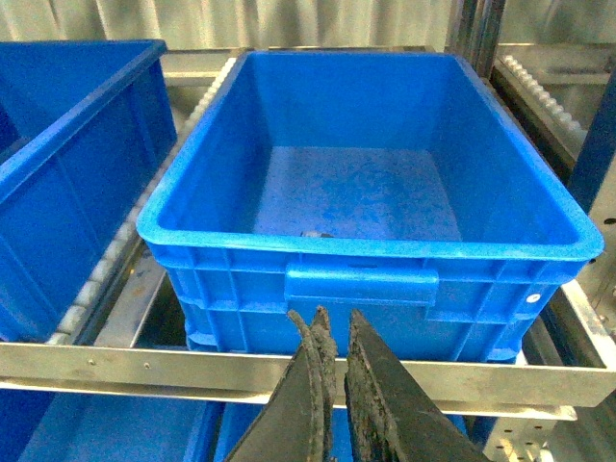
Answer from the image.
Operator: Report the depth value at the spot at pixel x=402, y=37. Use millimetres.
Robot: roughly 1051 millimetres
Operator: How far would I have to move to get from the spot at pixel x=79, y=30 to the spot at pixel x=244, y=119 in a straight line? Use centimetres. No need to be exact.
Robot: roughly 87 centimetres
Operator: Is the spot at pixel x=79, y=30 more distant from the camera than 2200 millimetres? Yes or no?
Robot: no
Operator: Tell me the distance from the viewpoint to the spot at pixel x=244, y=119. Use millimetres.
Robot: roughly 555 millimetres
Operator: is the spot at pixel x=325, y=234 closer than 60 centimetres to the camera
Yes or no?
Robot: yes
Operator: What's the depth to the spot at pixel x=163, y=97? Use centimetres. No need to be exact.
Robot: roughly 66 centimetres
